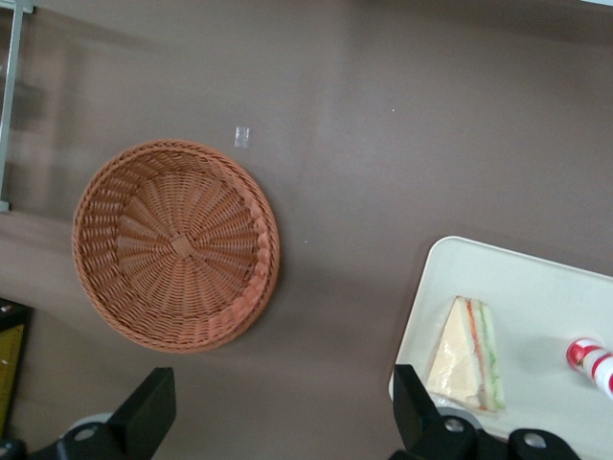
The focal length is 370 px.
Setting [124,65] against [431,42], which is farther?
[124,65]

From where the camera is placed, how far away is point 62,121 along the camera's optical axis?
0.565 meters

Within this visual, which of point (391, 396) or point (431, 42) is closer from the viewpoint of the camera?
point (431, 42)

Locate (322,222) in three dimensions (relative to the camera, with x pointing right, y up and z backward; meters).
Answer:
(0.019, 0.019, -0.543)

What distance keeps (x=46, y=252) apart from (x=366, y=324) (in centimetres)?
51.4

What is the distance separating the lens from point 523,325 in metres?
0.528

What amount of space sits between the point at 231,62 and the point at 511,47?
0.389 m

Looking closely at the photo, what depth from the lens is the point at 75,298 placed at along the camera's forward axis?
588 mm

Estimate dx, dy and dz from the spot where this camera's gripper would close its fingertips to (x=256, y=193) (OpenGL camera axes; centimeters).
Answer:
(-5.8, 10.8, -32.5)

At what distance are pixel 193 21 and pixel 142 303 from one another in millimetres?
422

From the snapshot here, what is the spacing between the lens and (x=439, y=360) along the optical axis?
543 millimetres

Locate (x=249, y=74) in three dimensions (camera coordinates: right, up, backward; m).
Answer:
(-0.086, 0.233, -0.533)

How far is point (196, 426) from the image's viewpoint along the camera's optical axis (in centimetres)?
58.8

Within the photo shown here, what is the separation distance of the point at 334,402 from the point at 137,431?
500 millimetres

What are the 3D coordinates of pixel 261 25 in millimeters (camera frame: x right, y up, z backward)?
(-68, 300, -526)

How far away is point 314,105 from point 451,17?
219 millimetres

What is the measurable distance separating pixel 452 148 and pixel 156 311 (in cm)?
49.3

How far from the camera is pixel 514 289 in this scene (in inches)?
20.64

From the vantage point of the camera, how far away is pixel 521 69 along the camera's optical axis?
0.501 m

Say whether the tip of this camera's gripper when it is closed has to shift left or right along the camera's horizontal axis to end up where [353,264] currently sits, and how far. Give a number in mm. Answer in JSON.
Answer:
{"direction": "right", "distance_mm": 77}

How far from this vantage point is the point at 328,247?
21.46 inches

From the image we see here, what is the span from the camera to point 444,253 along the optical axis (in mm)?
528

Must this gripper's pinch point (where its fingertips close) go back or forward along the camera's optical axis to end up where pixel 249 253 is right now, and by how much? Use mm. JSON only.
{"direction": "forward", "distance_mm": 378}

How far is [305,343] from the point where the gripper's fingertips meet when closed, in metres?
0.412
